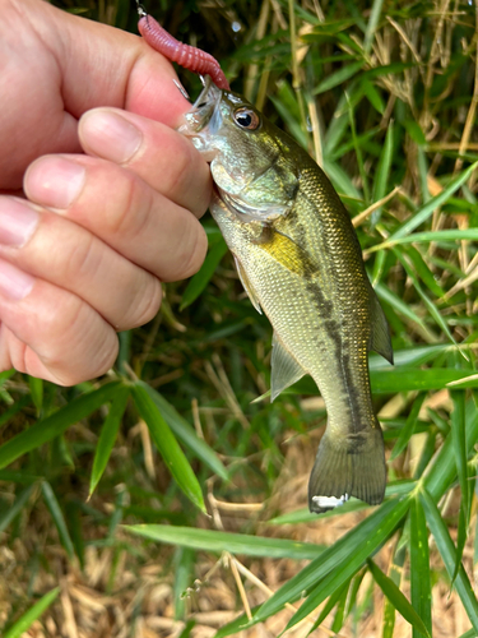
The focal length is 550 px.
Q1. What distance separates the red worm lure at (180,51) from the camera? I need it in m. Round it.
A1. 0.12 m

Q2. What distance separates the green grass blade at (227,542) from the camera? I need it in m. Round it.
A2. 0.17 m

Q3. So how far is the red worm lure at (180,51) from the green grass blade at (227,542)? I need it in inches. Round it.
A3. 6 in

